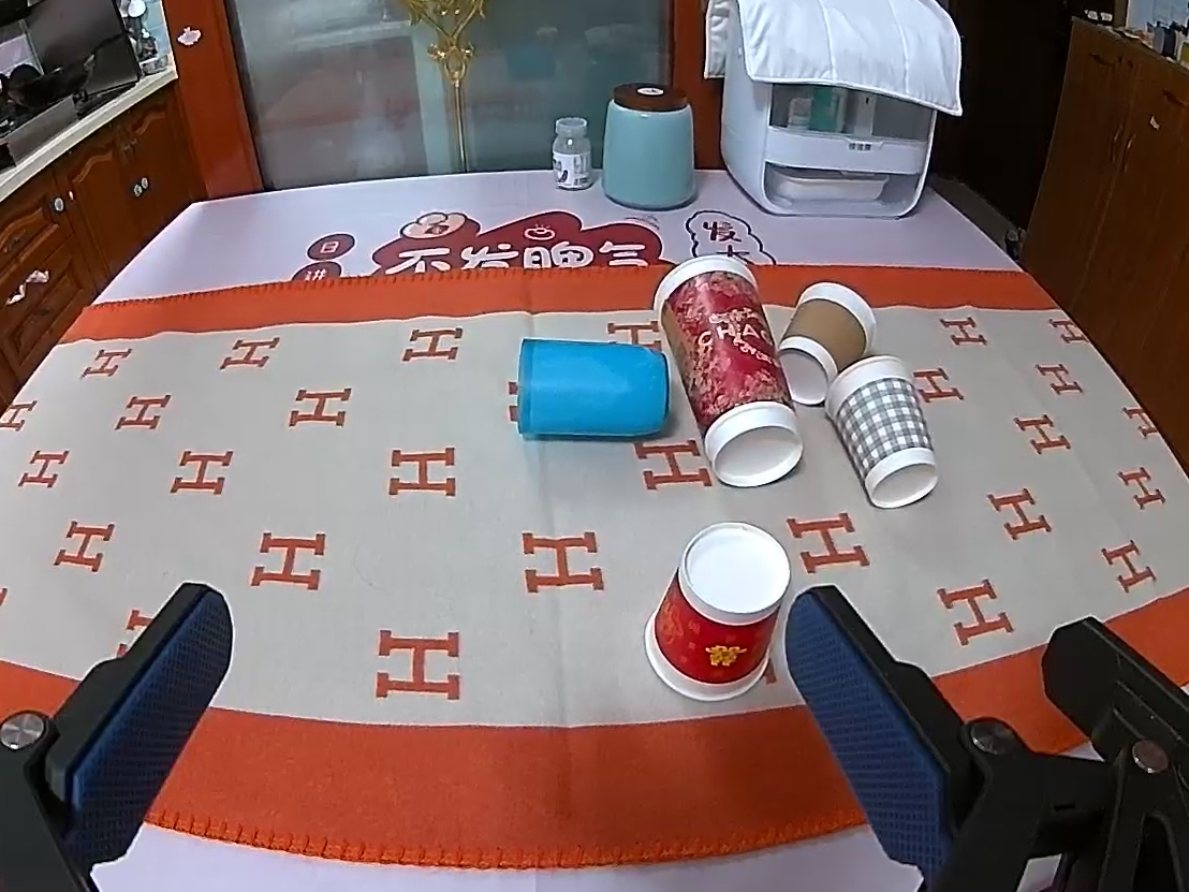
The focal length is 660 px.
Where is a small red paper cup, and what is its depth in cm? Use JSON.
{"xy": [716, 610], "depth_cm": 28.3}
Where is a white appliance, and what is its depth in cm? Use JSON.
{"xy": [827, 106], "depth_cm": 66.1}
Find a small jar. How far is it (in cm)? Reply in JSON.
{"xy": [571, 154], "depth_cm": 78.9}
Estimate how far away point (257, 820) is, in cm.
27.7
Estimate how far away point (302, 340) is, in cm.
59.4
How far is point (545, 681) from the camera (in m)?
0.337
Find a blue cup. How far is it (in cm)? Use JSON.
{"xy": [591, 390], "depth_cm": 44.1}
